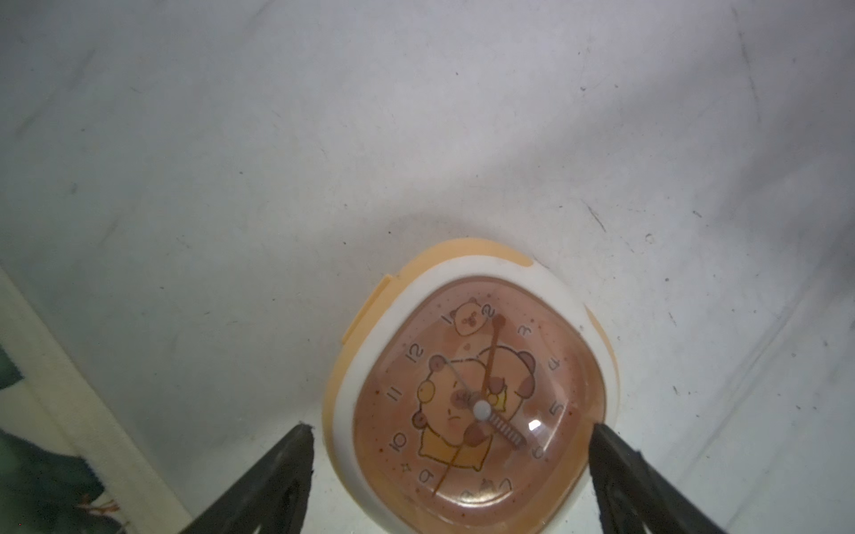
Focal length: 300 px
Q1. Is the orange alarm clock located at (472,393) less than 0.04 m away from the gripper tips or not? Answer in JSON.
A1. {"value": true}

